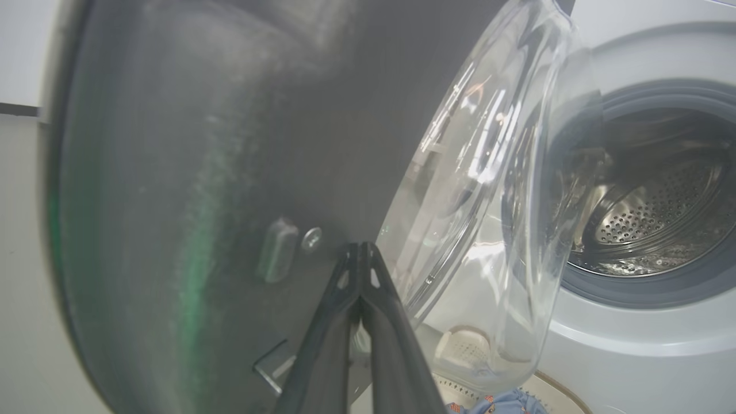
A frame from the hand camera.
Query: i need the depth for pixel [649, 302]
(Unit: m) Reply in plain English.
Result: From the lens, pixel [649, 302] is about 0.408 metres away.
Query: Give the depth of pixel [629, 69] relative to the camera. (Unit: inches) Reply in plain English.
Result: Pixel [629, 69] has a depth from the camera of 13.1 inches.
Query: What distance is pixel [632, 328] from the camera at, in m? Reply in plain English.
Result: The estimated depth of pixel [632, 328] from the camera is 0.431 metres.
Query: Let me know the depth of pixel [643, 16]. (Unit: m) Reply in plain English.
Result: The camera sees pixel [643, 16] at a depth of 0.302 metres.
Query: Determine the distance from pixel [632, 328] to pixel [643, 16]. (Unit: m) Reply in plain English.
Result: The 3D distance between pixel [632, 328] and pixel [643, 16] comes to 0.442 metres.
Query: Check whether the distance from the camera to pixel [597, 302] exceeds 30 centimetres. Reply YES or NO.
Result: YES
